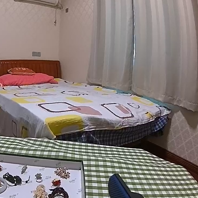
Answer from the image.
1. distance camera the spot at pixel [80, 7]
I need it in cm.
Roughly 265.7 centimetres.
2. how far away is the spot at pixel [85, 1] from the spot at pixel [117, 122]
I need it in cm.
Roughly 235.9 centimetres.
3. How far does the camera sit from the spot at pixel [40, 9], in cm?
Roughly 273.5 centimetres.
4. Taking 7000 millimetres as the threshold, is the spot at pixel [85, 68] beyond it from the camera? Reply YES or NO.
NO.
